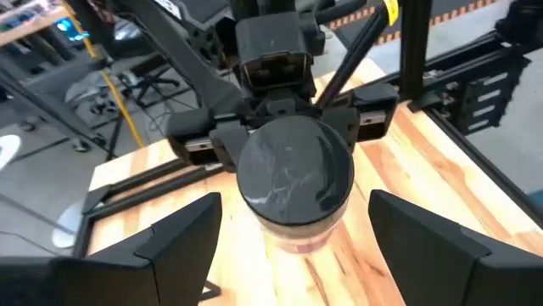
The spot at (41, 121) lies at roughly 298 cm from the camera.
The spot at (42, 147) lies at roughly 272 cm from the camera.
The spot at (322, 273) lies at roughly 40 cm from the camera.
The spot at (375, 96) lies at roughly 21 cm from the camera.
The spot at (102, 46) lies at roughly 77 cm from the camera.
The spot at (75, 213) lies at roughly 195 cm from the camera.
